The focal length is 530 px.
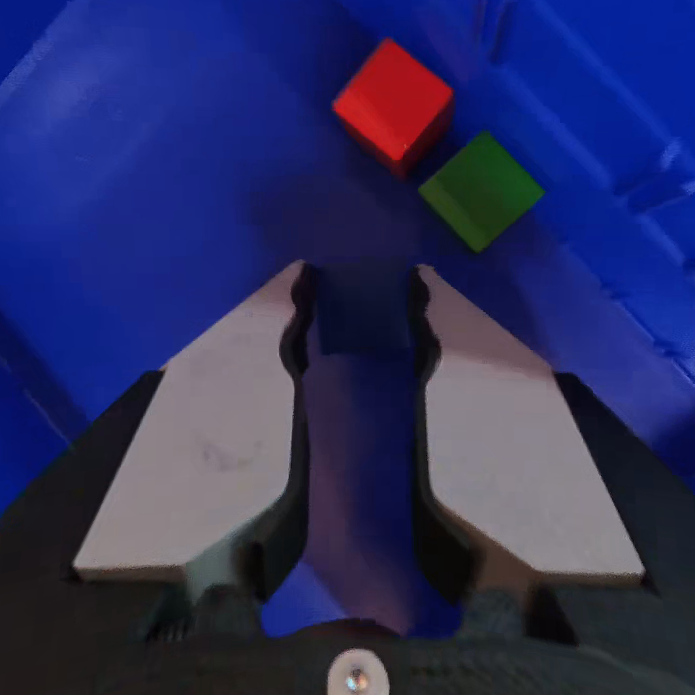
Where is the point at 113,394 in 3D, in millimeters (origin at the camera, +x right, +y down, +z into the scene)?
(-87, 17, 201)

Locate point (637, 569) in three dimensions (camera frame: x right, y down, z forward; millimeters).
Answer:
(35, 27, 64)

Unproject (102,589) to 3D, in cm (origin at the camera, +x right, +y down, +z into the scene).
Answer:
(-2.8, 2.8, 6.4)

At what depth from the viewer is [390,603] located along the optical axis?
0.187 m

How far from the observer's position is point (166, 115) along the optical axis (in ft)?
0.606

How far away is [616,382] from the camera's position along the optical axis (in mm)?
164

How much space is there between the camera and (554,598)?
0.063 meters

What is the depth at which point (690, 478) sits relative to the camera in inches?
6.38

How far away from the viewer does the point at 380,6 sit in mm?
143

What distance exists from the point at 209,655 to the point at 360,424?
0.131m

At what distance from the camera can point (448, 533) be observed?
2.80 inches

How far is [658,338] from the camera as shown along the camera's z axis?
0.155m

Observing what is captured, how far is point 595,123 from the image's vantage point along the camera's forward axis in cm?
9.9
